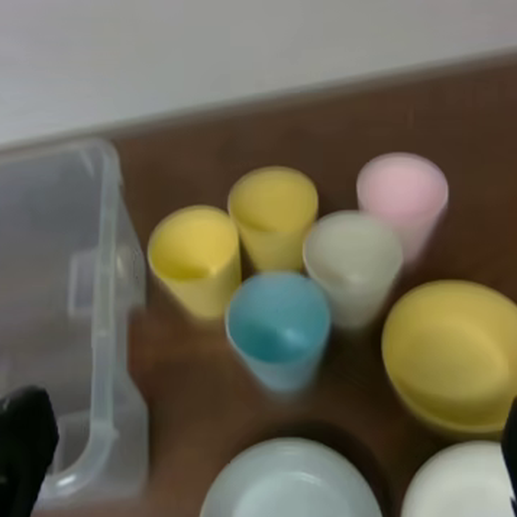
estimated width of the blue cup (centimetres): 7.2
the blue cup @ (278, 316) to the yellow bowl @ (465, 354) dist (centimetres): 16.2
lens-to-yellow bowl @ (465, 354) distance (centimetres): 39.5
